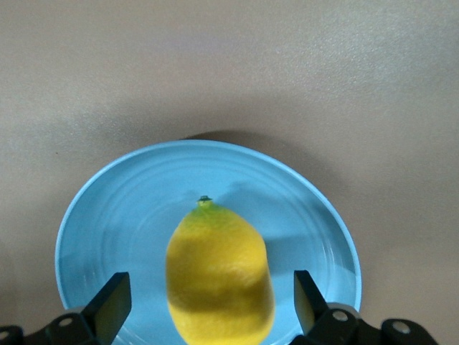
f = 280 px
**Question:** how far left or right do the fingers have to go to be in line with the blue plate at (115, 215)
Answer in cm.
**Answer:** 6.7 centimetres to the left

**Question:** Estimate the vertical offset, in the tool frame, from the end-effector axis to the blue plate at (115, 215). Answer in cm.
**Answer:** 2.9 centimetres up

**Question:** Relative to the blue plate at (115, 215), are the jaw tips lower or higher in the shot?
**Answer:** lower

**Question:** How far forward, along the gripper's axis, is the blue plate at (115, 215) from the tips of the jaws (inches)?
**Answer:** 1.1 inches

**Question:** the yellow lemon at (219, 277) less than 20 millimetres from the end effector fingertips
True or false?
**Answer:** false

